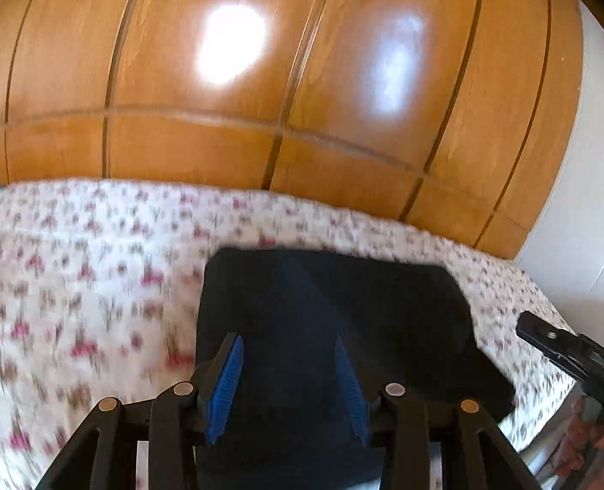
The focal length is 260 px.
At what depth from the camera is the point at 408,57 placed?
0.446 m

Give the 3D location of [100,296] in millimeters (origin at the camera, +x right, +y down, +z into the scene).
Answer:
(-220, 52, 222)

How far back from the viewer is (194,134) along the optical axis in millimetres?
478

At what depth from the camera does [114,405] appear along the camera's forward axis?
0.177 ft

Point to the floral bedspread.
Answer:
(82,295)

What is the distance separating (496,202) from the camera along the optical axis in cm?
71.7

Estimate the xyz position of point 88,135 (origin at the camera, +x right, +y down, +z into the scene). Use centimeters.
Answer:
(-47.1, -26.2, 40.4)

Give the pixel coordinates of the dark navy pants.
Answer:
(330, 312)

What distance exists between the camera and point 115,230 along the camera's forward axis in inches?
12.64

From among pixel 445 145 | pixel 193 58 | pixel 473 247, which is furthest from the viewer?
pixel 473 247

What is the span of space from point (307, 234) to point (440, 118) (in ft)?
1.524

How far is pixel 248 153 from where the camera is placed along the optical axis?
0.527m

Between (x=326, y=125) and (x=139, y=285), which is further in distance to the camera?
(x=326, y=125)

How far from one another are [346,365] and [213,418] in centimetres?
5.3

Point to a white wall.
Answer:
(594, 210)

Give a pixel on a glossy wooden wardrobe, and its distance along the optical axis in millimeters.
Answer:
(253, 99), 464 millimeters

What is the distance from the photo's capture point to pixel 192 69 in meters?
0.399

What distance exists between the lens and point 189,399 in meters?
0.064

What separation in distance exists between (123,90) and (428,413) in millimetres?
639

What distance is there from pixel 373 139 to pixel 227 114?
323 millimetres

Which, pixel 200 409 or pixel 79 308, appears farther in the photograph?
pixel 79 308
